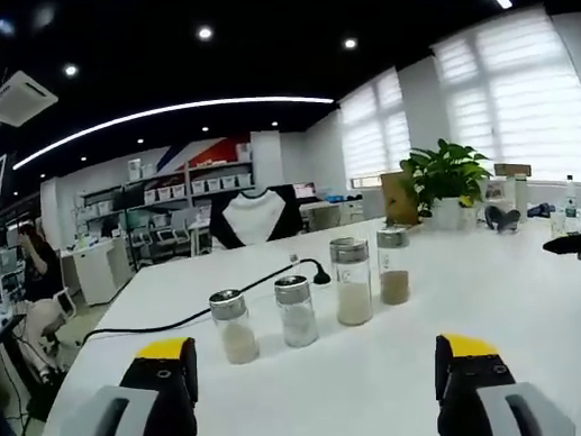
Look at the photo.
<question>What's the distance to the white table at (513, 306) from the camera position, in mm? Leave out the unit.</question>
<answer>225</answer>
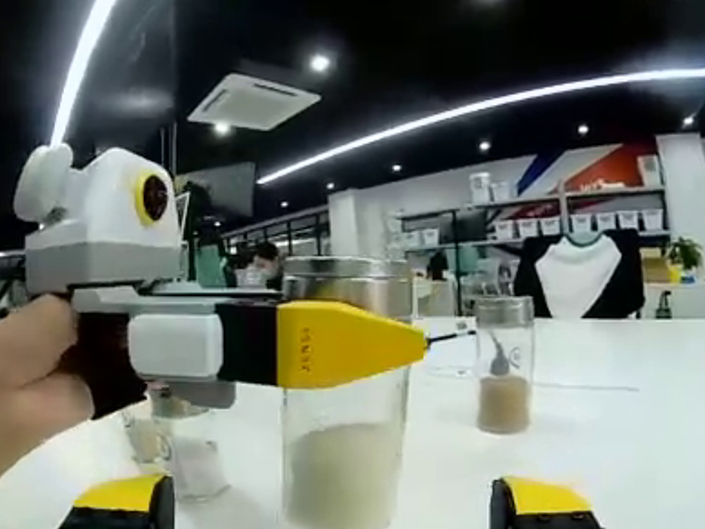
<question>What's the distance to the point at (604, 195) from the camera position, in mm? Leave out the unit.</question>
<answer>4101</answer>
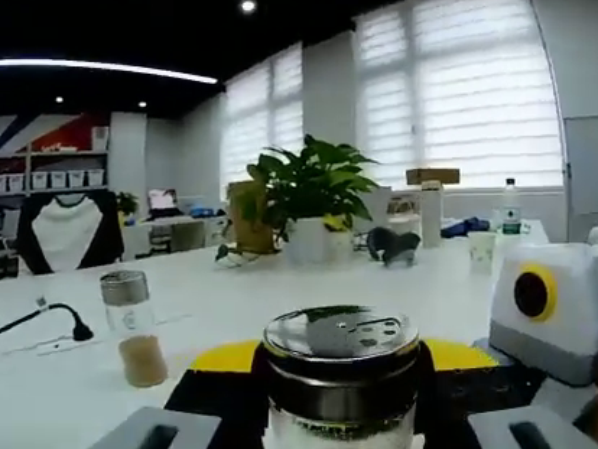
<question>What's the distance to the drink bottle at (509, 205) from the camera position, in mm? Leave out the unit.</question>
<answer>820</answer>
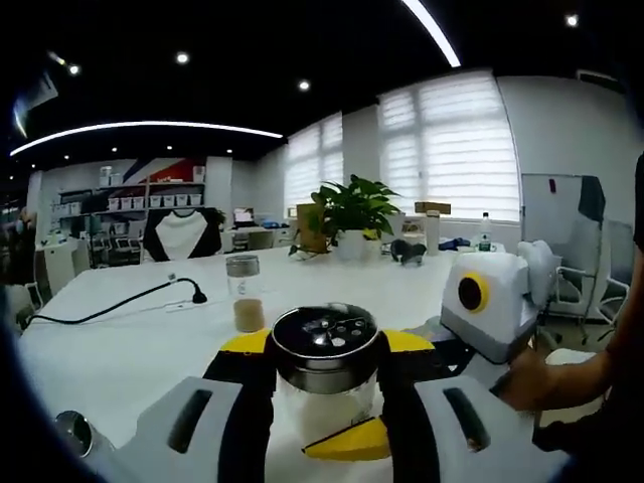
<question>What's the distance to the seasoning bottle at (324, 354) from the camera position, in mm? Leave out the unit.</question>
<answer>79</answer>
